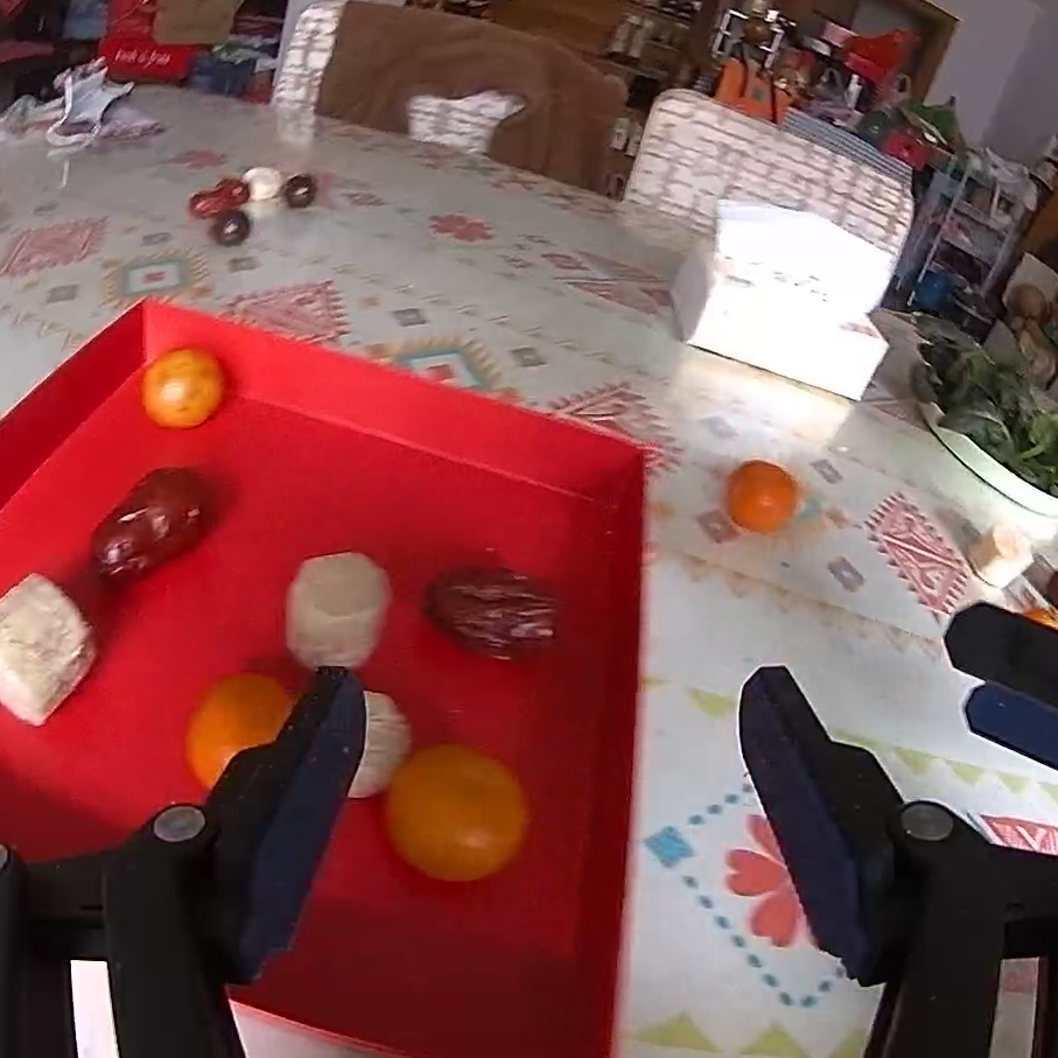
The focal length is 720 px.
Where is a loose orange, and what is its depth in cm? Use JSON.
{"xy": [762, 495], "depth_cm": 31.8}
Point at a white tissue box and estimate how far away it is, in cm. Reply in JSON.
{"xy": [791, 294], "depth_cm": 44.8}
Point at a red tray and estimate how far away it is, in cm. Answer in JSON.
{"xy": [371, 976], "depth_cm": 14.3}
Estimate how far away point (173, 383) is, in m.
0.250
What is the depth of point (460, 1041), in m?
0.135
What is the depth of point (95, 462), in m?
0.238
